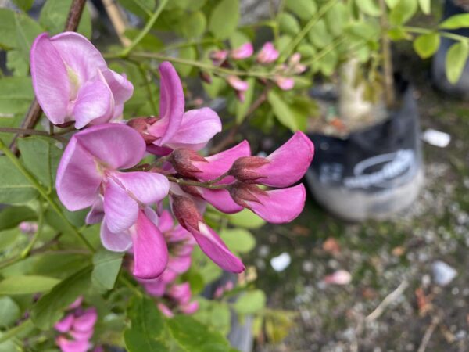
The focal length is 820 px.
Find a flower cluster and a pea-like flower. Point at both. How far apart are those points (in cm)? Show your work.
Flower cluster: pixel (170, 174), depth ≈ 19.3 cm
Pea-like flower: pixel (76, 81), depth ≈ 18.8 cm
Difference across the image ≈ 3.0 cm
Depth difference = 19.3 - 18.8 = 0.5 cm
Distance = √(difference across the image² + depth difference²) = √(3.0² + 0.5²) = 3.0 cm
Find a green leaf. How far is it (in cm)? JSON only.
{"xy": [60, 299], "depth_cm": 23.0}
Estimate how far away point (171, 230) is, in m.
0.26
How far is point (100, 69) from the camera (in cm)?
18.7
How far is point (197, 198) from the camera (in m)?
0.20
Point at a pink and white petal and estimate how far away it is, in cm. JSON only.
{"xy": [50, 80], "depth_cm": 18.1}
